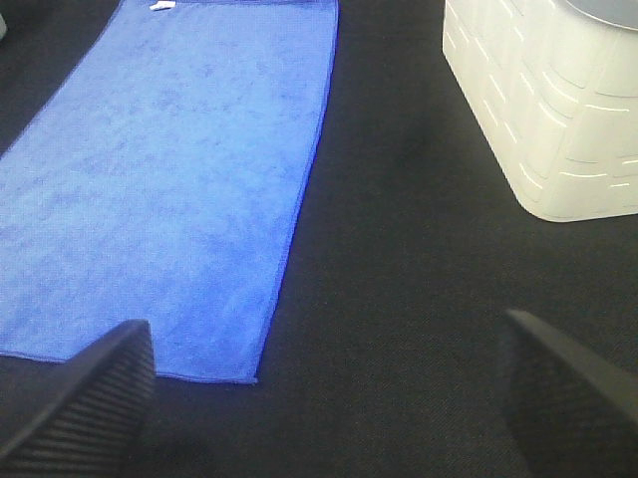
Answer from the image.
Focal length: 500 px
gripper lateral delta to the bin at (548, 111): right by 7.1 inches
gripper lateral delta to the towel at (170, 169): left by 5.7 inches
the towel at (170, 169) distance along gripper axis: 15.9 inches
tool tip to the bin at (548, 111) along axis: 11.1 inches
